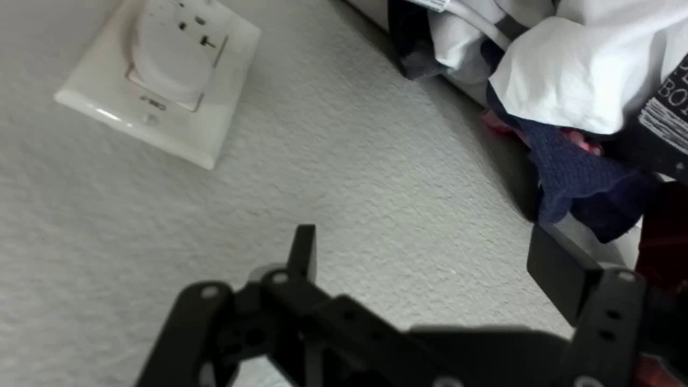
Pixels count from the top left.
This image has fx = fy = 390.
Input: Does the spot at (125, 205) or the spot at (367, 239) sit farther from the camera?
Output: The spot at (367, 239).
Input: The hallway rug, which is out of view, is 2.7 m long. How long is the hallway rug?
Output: 2.7 m long
Input: What depth would a depth sensor at the camera report for the plugged wall outlet @ (167, 81)?
Output: 18.1cm.
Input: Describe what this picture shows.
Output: A black gripper is in front of a textured, pale wall with a white electrical outlet on it, and a pile of white and dark fabric items lies at the upper right.
Input: I need to know: is the spot at (278, 122) over 32cm from the camera? True or false?
Output: False.
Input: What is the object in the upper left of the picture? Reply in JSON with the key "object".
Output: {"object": "wall outlet"}
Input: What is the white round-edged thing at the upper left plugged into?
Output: It is plugged into the outlet on the wall.
